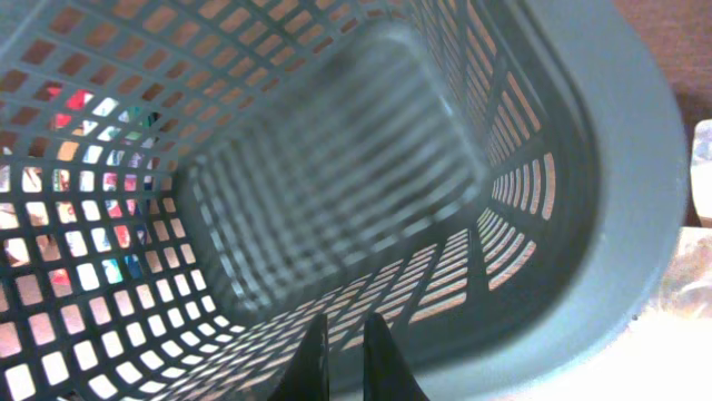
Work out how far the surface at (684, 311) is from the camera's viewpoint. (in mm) 263
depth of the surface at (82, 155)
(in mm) 365
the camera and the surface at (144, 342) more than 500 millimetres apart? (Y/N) N
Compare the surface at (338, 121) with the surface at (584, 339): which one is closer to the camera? surface at (584, 339)
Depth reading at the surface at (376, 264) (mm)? 383
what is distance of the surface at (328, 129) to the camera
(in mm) 405
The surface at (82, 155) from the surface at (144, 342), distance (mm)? 200
